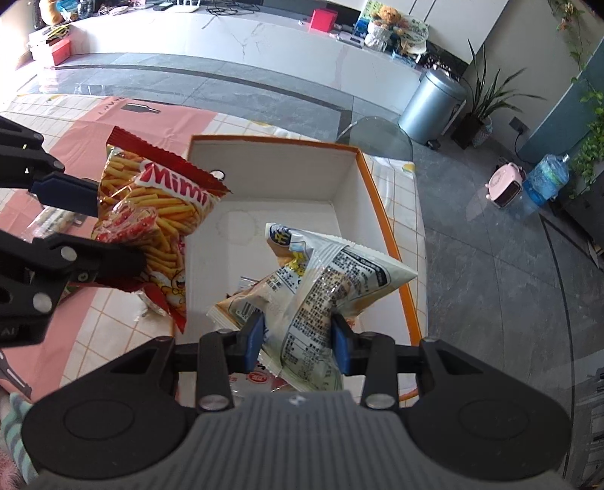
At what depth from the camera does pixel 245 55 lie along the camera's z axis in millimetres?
1323

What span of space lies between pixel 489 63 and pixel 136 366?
6.804 ft

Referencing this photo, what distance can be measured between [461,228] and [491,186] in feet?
1.693

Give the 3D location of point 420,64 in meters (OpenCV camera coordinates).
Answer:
(0.718, -1.118, 1.272)

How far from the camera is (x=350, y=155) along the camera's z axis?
351mm

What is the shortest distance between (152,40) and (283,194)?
175.3 cm

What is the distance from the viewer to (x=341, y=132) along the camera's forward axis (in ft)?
4.013

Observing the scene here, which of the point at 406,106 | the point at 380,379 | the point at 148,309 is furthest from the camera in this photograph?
the point at 406,106

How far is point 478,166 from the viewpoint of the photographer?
4.838ft

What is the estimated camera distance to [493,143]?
1.652m

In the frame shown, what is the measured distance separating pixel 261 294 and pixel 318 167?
266 mm

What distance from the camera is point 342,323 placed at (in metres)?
0.114

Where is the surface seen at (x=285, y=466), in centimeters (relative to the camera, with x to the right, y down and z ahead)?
(-0.2, 3.6, 3.8)

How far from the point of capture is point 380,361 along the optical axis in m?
0.076

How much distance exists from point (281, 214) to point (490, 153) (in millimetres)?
2026

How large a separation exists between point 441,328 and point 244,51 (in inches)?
66.41

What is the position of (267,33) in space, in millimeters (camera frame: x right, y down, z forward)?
(-172, -1208, 1191)

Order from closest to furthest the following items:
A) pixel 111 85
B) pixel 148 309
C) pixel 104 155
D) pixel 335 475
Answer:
pixel 335 475, pixel 148 309, pixel 104 155, pixel 111 85

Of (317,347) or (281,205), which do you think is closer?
(317,347)

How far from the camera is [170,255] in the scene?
0.129m

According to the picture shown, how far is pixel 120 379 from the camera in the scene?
2.28 inches

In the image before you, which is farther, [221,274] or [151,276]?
[221,274]

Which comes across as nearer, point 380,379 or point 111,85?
point 380,379
